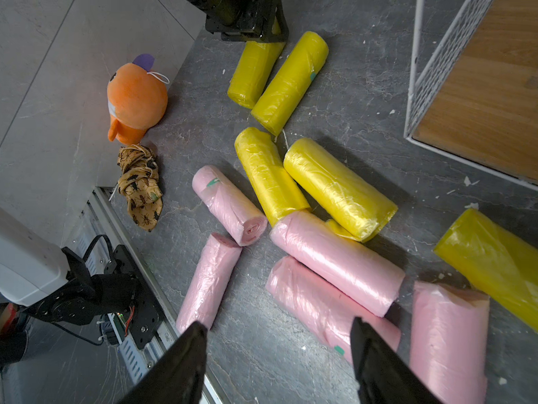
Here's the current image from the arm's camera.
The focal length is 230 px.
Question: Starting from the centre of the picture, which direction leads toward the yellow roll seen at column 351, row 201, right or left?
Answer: right

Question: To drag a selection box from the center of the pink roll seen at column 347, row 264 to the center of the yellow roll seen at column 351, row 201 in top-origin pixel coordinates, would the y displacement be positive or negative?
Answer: negative

